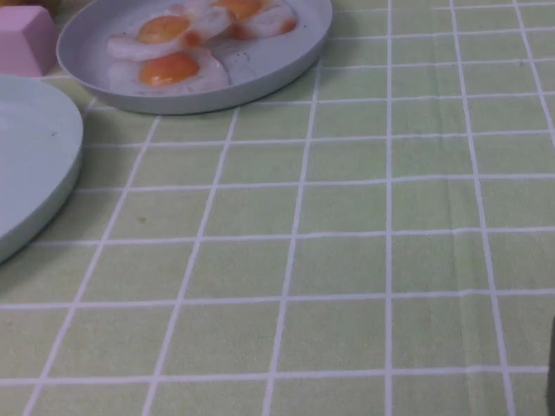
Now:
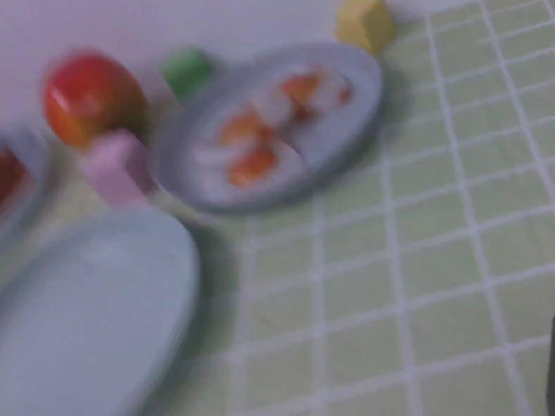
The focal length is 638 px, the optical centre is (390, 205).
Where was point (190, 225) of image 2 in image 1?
[85, 110]
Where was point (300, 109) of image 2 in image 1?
[237, 27]
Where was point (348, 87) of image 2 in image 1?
[293, 18]
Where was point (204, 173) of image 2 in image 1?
[114, 63]
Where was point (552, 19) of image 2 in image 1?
[512, 3]
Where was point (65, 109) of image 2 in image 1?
out of view
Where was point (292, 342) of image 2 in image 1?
[168, 250]
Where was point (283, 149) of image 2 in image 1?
[208, 61]
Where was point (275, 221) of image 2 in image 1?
[181, 128]
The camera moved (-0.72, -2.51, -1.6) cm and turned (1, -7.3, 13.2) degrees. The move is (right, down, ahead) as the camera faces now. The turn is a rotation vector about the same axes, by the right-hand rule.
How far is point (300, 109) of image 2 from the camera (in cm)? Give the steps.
Match in image 1: (237, 27)
Lens distortion: small
With the camera's turn undone = (237, 27) rotated by (-1, 7.3, -13.2) degrees = (287, 72)
Parallax in y = 72 − 109 = -37 px
Pixels from centre = 72 − 205 = -133 px
Depth = (focal length × move down − pixels from centre × move ahead) / parallax = (638 × (-2.51) − (-133) × (-1.6)) / (-37) = (-1601.38 − 212.8) / (-37) = -1814.18 / (-37) = 49.0 cm
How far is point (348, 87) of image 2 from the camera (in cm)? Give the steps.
Match in image 1: (293, 18)
Lens distortion: small
With the camera's turn undone = (293, 18) rotated by (-1, 7.3, -13.2) degrees = (337, 50)
Parallax in y = 50 − 87 = -37 px
Pixels from centre = 50 − 205 = -155 px
Depth = (focal length × move down − pixels from centre × move ahead) / parallax = (638 × (-2.51) − (-155) × (-1.6)) / (-37) = (-1601.38 − 248) / (-37) = -1849.38 / (-37) = 50.0 cm
